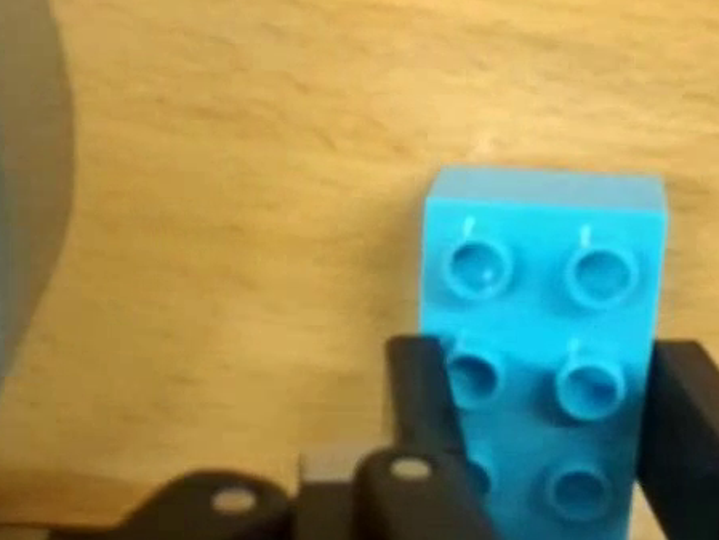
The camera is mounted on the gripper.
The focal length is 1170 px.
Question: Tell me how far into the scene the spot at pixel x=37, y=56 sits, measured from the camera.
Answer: 0.159 m.

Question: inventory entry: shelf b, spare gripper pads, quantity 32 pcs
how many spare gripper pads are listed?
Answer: 32 pcs

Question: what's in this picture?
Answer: a bright blue studded toy brick sits between the black fingers of a gripper, over a wood-grain surface.

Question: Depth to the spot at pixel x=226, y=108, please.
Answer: 0.178 m.

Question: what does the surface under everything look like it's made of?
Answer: light wood

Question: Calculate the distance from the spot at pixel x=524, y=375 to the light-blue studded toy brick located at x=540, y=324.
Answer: 0.008 m.

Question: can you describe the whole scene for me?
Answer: the camera looks down at a wood-grain surface with a blue studded toy brick on the right. black gripper fingers sit on either side of the brick, with more dark gripper parts along the bottom. a blurry greyish curved shape is partly visible at the left edge.

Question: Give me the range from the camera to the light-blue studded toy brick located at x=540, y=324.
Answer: 0.163 m.

